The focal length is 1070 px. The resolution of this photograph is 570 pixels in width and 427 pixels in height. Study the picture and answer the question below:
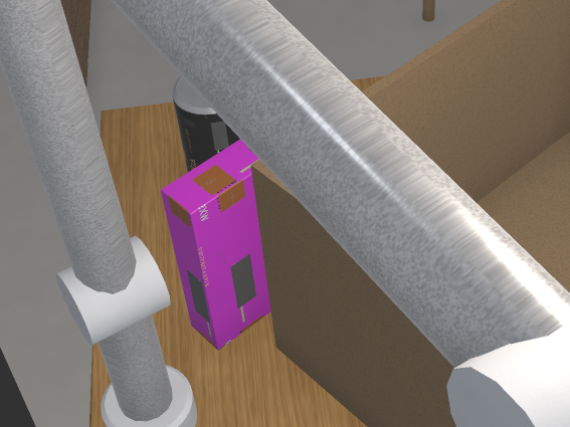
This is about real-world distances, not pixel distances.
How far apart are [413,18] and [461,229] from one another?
2146 millimetres

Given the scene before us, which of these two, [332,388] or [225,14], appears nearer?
[225,14]

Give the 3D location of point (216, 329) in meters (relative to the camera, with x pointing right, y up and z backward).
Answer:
(-0.059, -0.099, -0.914)

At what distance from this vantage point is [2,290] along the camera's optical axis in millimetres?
1953

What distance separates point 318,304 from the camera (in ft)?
2.673

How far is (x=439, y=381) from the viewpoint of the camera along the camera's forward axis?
2.386ft

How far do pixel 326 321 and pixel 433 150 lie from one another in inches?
7.77

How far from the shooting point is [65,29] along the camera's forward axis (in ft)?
2.003

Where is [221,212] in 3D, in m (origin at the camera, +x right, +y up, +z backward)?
(-0.050, 0.001, -0.834)

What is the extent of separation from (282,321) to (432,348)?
0.204m

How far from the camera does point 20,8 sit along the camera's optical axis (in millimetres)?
579

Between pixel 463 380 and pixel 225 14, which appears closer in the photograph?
pixel 463 380

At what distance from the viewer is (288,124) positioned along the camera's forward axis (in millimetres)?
373

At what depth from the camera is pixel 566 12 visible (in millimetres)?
957

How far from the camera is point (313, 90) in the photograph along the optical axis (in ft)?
1.228

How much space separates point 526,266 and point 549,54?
67.4 centimetres
